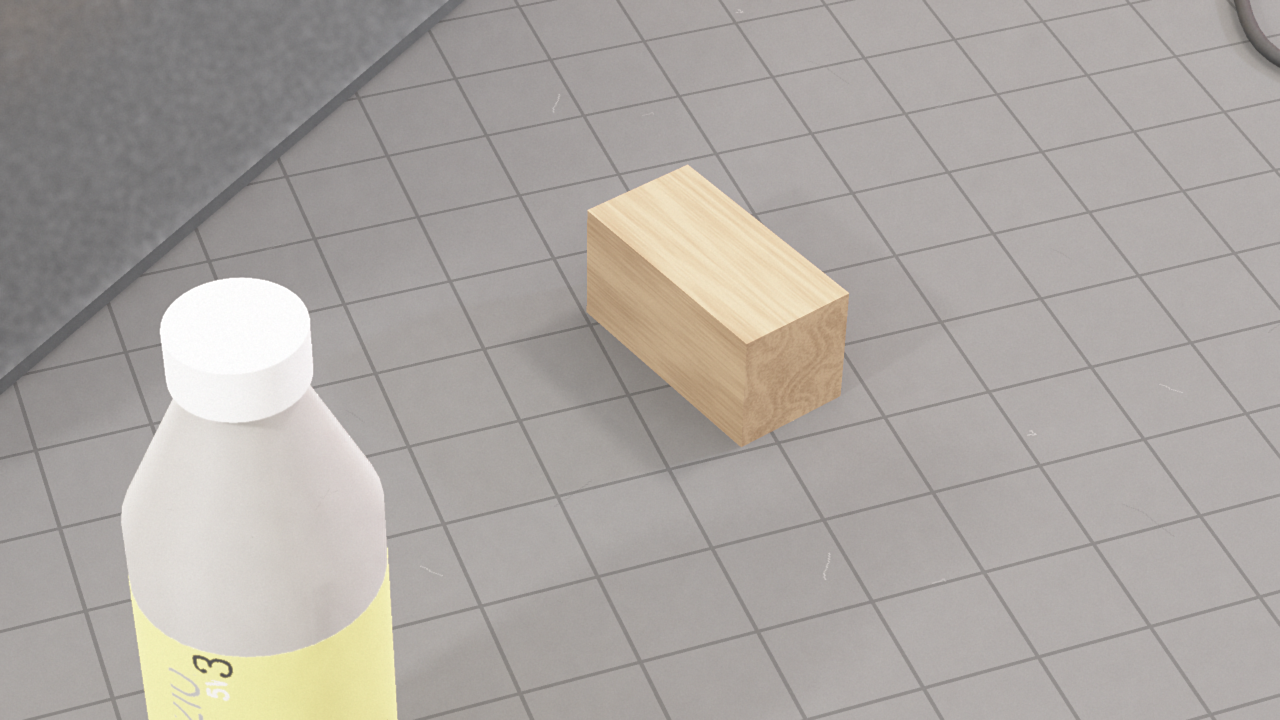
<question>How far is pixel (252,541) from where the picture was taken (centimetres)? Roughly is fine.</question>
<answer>59</answer>
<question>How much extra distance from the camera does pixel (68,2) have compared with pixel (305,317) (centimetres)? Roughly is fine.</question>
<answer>12</answer>
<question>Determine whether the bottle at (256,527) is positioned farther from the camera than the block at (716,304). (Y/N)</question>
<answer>N</answer>
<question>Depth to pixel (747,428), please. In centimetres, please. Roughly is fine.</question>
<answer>80</answer>
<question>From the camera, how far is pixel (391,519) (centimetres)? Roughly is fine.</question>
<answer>78</answer>
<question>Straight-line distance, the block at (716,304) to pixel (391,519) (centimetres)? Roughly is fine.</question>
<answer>11</answer>
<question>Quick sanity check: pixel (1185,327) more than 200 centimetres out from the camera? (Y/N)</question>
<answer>N</answer>
